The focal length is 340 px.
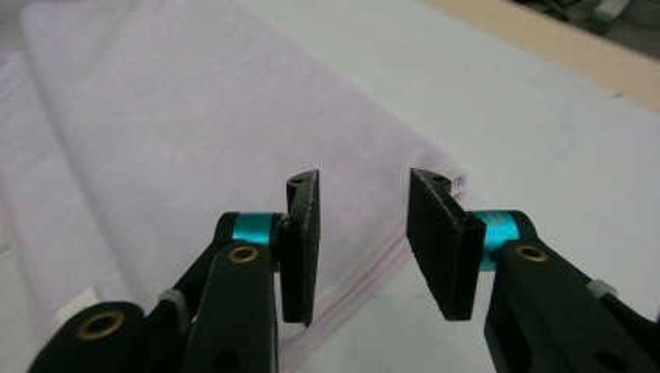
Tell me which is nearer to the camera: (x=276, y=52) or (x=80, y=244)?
(x=80, y=244)

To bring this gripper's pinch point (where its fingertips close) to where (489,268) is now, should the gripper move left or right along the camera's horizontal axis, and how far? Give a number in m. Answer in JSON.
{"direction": "right", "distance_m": 0.028}

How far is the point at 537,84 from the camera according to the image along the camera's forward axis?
22.2 centimetres

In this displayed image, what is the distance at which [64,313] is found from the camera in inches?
6.67

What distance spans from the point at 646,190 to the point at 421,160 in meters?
0.117

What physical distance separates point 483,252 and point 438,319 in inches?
3.71

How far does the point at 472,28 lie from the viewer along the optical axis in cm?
25.6

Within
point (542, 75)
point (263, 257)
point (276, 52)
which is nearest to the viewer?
point (263, 257)

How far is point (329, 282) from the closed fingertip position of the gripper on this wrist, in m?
0.071

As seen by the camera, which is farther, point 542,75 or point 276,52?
point 276,52

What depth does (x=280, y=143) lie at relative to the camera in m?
0.213

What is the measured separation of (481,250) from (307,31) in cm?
24.5

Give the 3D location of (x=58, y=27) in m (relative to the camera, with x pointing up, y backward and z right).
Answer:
(0.149, -0.315, -0.254)

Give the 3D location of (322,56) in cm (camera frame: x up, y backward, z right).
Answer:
(9.7, -25.4, -0.5)

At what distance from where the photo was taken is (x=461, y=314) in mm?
79

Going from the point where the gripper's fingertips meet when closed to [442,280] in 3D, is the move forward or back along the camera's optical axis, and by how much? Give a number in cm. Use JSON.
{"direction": "back", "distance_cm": 3.0}

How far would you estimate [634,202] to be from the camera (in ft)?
0.571

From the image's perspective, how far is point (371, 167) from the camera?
20.1 cm

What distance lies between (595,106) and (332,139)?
16.4cm

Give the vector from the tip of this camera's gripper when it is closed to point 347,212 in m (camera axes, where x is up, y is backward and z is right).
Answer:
(-0.008, -0.074, 0.001)

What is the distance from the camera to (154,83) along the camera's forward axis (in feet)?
0.835

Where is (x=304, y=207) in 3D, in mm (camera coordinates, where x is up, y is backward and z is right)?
(-5, -83, -6)

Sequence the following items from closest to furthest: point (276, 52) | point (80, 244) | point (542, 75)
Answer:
point (80, 244), point (542, 75), point (276, 52)

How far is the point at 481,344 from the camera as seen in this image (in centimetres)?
14.9

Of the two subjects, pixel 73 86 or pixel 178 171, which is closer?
pixel 178 171

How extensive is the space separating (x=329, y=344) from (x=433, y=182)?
3.92 inches

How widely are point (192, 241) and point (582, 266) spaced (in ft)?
0.651
